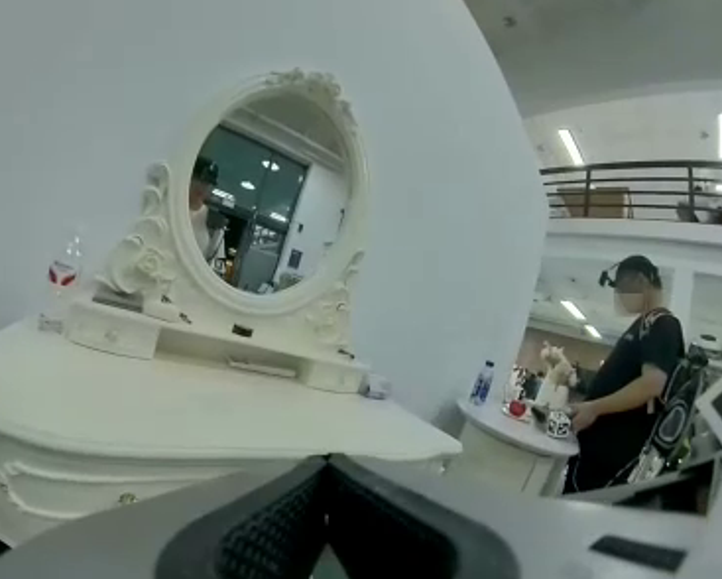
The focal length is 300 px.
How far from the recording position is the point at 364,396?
0.805 metres

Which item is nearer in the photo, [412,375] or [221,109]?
[221,109]

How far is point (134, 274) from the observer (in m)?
0.538

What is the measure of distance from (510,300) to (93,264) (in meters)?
1.701

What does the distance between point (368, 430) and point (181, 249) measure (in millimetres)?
575

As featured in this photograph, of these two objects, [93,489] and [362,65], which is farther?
[362,65]

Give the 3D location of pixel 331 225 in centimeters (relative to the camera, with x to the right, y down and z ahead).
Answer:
(-8.5, -19.1, 87.3)

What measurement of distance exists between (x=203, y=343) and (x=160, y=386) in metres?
0.171

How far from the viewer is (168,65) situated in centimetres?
51.3

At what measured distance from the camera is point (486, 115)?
126.7 cm

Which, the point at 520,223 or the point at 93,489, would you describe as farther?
the point at 520,223

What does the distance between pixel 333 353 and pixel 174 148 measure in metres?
0.668

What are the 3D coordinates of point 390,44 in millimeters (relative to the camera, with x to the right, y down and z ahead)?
(127, -859, 900)

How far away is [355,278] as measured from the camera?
2.909ft

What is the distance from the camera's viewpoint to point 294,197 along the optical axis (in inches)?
31.76

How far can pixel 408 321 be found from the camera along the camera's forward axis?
1.038 m

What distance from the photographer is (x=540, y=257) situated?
1724 mm
